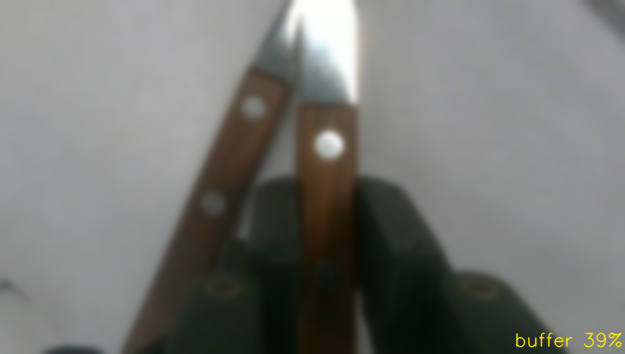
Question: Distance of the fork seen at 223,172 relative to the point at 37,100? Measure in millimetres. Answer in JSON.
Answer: {"result_mm": 61}

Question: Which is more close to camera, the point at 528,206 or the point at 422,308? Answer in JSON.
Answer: {"result": "point at 422,308"}

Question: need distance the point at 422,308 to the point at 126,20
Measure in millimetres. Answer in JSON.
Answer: {"result_mm": 113}

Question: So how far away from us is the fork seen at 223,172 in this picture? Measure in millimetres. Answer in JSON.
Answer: {"result_mm": 118}

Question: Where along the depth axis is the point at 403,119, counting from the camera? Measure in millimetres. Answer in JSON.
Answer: {"result_mm": 131}

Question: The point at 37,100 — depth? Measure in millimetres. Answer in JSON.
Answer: {"result_mm": 128}

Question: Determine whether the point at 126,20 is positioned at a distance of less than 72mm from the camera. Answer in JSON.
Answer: {"result": false}

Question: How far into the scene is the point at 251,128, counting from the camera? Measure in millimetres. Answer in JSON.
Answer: {"result_mm": 120}

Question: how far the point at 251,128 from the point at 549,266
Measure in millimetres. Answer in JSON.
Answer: {"result_mm": 90}

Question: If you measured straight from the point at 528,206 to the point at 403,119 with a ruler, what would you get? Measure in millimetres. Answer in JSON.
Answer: {"result_mm": 42}

